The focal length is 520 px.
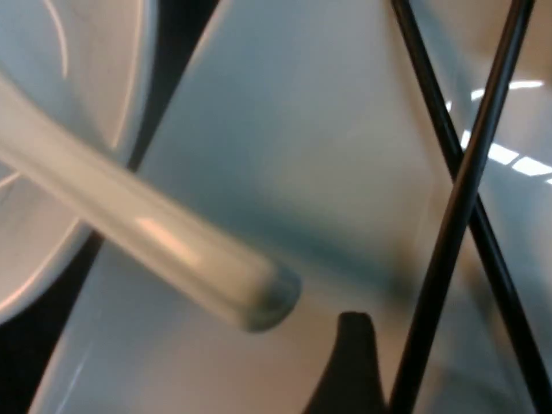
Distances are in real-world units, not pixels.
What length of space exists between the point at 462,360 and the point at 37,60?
5.77 inches

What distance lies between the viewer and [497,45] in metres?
0.135

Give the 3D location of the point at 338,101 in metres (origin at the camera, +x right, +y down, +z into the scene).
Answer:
(0.017, -0.029, 0.143)

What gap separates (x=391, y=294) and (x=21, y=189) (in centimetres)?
10.8

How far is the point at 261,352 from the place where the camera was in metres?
0.148

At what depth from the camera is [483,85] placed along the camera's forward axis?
0.137 metres

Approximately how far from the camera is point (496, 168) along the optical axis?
0.138m

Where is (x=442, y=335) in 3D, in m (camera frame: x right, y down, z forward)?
(0.046, 0.036, 0.141)

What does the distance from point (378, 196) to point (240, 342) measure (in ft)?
0.186

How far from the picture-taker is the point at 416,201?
0.462ft

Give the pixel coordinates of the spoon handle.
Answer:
(163, 241)

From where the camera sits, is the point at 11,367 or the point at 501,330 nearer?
the point at 501,330

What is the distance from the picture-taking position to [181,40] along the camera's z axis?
149 millimetres

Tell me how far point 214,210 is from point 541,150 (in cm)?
9.0

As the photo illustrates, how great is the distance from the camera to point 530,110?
0.136 meters

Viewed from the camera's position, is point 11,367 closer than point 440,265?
No

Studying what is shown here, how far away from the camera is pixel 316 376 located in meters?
0.146
